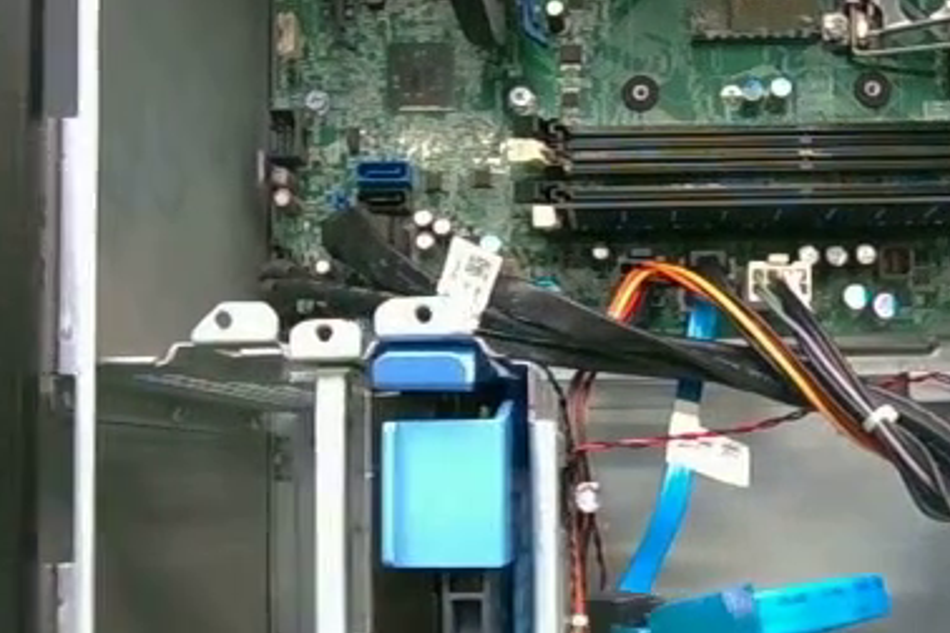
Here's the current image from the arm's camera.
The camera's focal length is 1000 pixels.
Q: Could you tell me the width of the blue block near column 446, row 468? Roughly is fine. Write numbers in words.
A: Two centimetres.
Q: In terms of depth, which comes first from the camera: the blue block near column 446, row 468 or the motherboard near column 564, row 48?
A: The blue block.
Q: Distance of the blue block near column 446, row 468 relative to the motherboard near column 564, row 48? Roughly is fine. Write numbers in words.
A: Nineteen centimetres.
